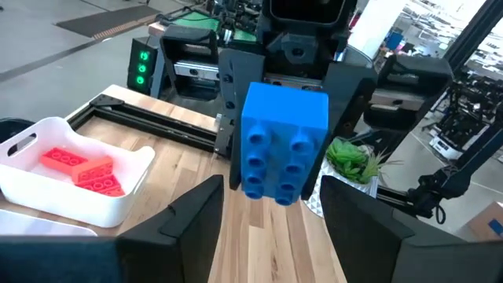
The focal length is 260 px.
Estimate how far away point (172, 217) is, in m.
0.069
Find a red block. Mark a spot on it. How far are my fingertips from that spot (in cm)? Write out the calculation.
Where the fingertips would meet: at (277, 188), depth ~ 11.0 cm
Red block: at (58, 159), depth ~ 44.5 cm
Ahead = object depth - fingertip depth = 44.5 - 11.0 = 33.5 cm
Right of the fingertips ~ -35.4 cm
Down from the fingertips ~ 0.9 cm
Distance = sqrt(ahead**2 + right**2 + down**2) = sqrt(33.5**2 + (-35.4)**2 + 0.9**2) = 48.7 cm
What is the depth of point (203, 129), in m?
0.715
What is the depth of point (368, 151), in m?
0.605
